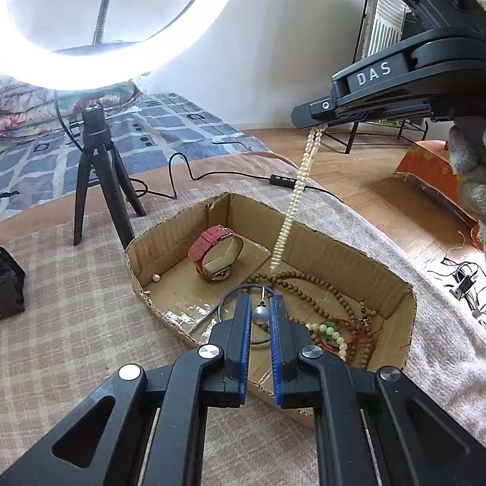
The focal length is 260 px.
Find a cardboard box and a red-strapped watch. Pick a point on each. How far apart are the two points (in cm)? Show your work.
Cardboard box: at (182, 300), depth ≈ 25.8 cm
Red-strapped watch: at (216, 268), depth ≈ 28.0 cm
Gap in the image plane ≈ 4.8 cm
Depth gap = 28.0 − 25.8 = 2.2 cm
Distance = √(gap in the image plane² + depth gap²) = √(4.8² + 2.2²) = 5.3 cm
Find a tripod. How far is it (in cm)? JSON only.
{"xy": [99, 152], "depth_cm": 21.9}
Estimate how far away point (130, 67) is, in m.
0.18
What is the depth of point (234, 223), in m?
0.35
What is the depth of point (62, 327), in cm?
20.5
